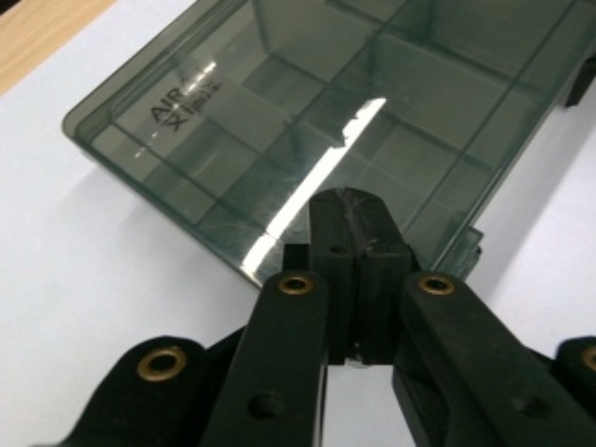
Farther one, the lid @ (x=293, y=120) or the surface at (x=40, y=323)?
The surface at (x=40, y=323).
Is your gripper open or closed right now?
It's closed
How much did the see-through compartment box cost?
I can't tell what the box cost from a photo.
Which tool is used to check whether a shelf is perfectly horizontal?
A spirit level
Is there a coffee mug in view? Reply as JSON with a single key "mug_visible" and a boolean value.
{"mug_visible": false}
